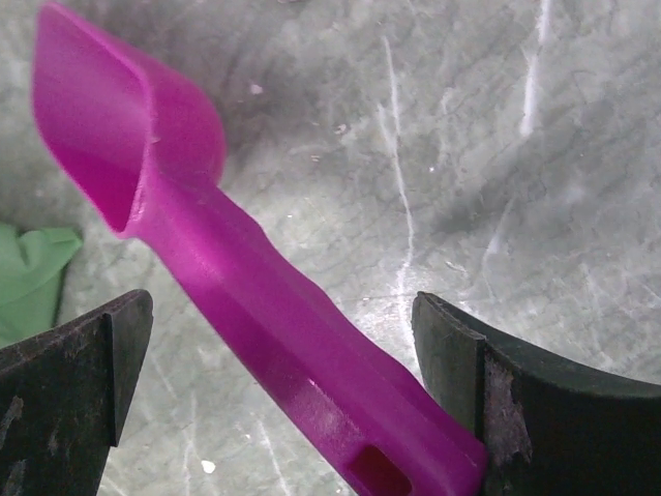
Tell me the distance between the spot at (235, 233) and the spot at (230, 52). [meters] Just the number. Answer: 0.095
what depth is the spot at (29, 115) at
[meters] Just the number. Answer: 0.204
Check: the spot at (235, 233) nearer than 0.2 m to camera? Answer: Yes
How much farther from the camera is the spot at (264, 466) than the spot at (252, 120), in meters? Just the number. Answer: 0.073
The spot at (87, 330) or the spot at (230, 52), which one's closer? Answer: spot at (87, 330)
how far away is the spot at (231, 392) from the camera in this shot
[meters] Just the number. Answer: 0.236
